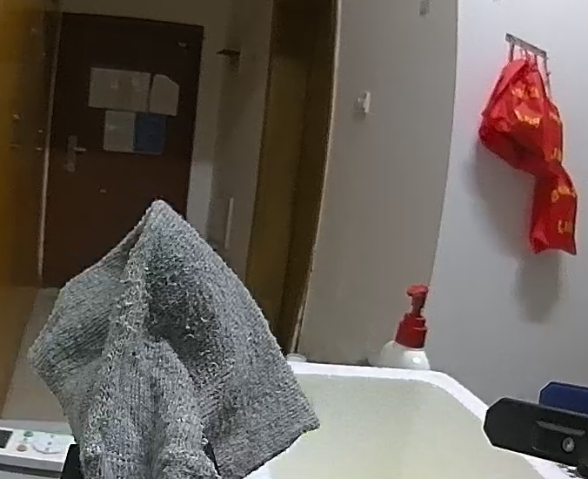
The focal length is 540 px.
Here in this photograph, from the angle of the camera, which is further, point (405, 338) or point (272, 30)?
point (272, 30)

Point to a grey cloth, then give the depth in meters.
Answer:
[165, 386], 0.101 meters

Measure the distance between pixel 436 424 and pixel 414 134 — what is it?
148.1 cm

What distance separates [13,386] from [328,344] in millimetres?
1360

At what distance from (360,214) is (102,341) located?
1900 mm

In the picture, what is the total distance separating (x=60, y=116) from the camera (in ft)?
11.385

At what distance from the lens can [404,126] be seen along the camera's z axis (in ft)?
5.768

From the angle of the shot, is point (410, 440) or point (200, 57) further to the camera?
point (200, 57)

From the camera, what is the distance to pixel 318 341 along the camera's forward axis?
2.184m

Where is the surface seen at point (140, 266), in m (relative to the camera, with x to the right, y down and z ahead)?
(-0.034, 0.006, 0.114)

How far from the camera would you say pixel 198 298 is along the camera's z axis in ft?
0.390

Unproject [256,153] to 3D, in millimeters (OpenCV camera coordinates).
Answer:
(-203, -489, 3057)

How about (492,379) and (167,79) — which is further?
(167,79)

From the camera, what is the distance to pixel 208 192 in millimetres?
3964

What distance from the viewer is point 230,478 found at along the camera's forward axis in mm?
100

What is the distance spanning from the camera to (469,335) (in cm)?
166.1

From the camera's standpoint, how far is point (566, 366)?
191.2cm

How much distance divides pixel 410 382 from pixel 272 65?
2.753m
